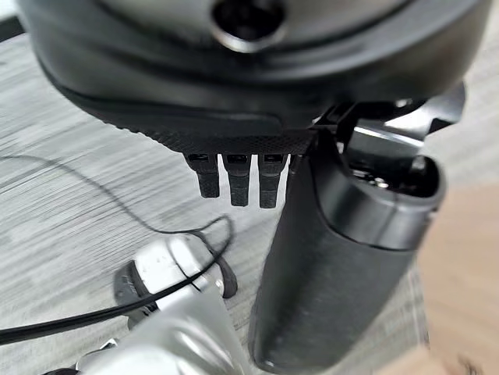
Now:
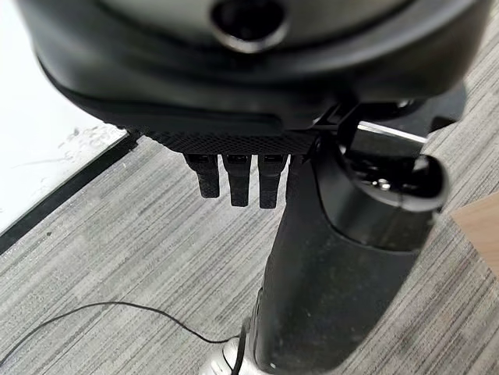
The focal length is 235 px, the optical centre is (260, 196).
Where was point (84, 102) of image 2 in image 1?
on the gripper
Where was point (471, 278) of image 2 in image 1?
hidden
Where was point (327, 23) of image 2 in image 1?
on the gripper
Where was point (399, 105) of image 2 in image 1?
on the gripper
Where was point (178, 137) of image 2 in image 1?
on the gripper
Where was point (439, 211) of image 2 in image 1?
on the gripper
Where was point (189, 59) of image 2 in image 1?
on the gripper
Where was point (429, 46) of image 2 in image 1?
on the gripper
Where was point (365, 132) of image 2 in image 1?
moved
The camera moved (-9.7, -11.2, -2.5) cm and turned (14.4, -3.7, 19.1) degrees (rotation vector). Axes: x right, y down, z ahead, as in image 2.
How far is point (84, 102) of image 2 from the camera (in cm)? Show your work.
Match in image 1: it moves with the camera, so can't triangulate
Depth by eye ≈ 5.5 cm
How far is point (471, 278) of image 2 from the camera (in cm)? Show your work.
Match in image 1: hidden, so can't triangulate
Depth by eye ≈ 65.8 cm
